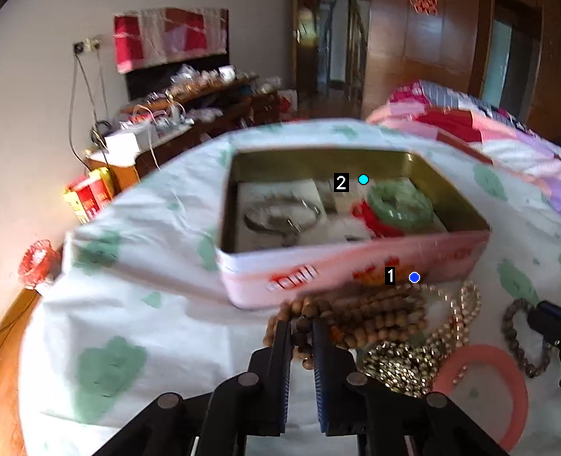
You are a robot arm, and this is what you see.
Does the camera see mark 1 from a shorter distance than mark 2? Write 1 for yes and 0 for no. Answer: 1
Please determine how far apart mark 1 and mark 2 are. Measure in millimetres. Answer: 153 mm
